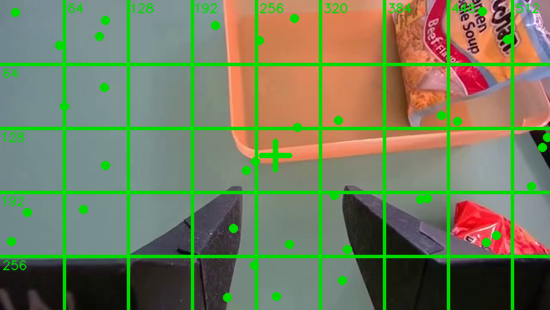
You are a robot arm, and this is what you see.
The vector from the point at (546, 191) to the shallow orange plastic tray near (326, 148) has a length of 24.1 cm.
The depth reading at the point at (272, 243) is 24.3 cm.
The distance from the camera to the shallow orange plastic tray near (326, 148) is 20.8 cm.
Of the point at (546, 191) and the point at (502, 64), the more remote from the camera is the point at (546, 191).
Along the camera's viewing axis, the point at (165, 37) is 29.5 cm out.
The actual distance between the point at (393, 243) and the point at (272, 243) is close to 18.1 cm.
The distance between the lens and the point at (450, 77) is 24.3 cm.
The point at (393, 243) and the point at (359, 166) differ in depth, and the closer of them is the point at (393, 243).
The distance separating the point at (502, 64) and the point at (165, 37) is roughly 31.1 cm.
